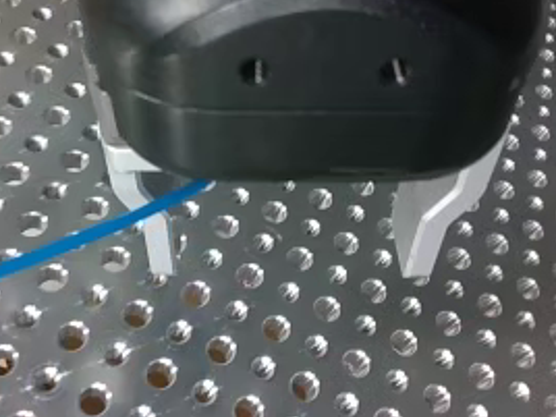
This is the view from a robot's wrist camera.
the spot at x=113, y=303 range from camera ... 8 in.
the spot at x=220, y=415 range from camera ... 7 in.
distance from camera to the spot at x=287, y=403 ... 8 in.
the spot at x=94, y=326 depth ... 7 in.
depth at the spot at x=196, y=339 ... 8 in.
